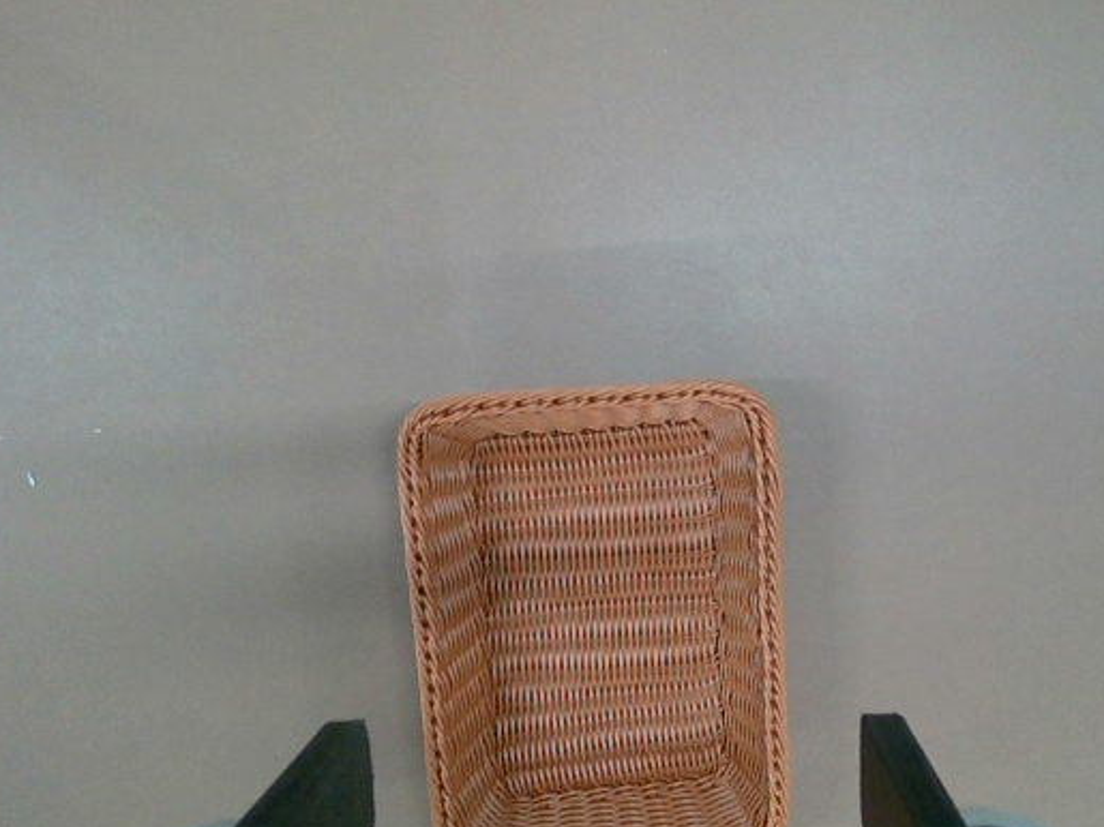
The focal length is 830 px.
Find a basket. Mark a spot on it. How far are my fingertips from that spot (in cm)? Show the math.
Where the fingertips would meet: at (617, 731), depth ≈ 16.4 cm
Basket: at (592, 534), depth ≈ 60.3 cm
Forward = object depth - fingertip depth = 60.3 - 16.4 = 43.9 cm
Right of the fingertips ≈ -4.7 cm
Down from the fingertips ≈ 1.6 cm
Total distance = √(forward² + right² + down²) = √(43.9² + (-4.7)² + 1.6²) = 44.2 cm
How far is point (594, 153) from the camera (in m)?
0.571
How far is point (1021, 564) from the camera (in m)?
0.616
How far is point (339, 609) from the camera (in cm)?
60.6
